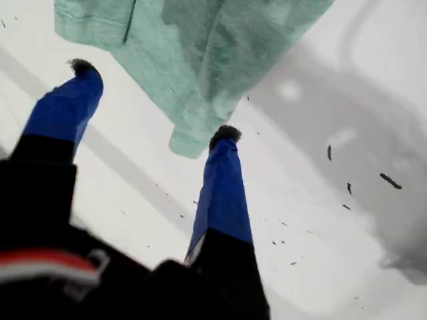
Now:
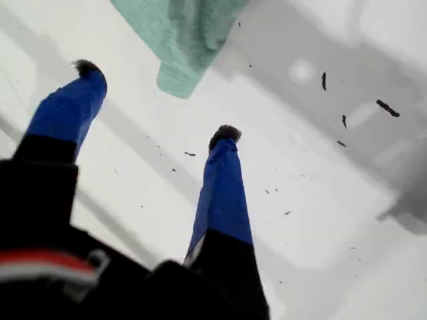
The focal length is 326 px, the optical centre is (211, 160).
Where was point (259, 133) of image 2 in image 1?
[267, 192]
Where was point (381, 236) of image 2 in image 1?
[384, 289]
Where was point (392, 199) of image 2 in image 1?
[395, 256]
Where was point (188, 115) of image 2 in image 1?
[198, 170]
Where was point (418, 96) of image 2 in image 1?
[420, 172]
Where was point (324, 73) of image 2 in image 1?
[330, 146]
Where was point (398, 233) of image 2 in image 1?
[401, 287]
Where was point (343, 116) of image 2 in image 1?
[348, 184]
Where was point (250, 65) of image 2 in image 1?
[258, 132]
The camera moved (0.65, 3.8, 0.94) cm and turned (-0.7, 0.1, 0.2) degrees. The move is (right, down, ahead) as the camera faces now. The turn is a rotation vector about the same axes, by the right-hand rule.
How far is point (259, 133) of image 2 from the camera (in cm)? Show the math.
In image 1: (267, 192)
Lens distortion: small
Corrected for the turn = (267, 192) rotated by (0.7, -0.1, -0.2) degrees = (266, 188)
Disparity in y = 188 - 133 = 55 px
Pixels from centre = 188 - 160 = 28 px
Depth = (focal length * move down - pixels from centre * move ahead) / disparity = (326 * 3.8 - 28 * 0.94) / 55 = (1238.8 - 26.32) / 55 = 1212.48 / 55 = 22.0 cm
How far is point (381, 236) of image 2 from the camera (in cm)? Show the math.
In image 1: (384, 289)
Lens distortion: small
Corrected for the turn = (384, 289) rotated by (0.7, -0.1, -0.2) degrees = (383, 284)
Disparity in y = 284 - 236 = 48 px
Pixels from centre = 284 - 160 = 124 px
Depth = (focal length * move down - pixels from centre * move ahead) / disparity = (326 * 3.8 - 124 * 0.94) / 48 = (1238.8 - 116.56) / 48 = 1122.24 / 48 = 23.4 cm
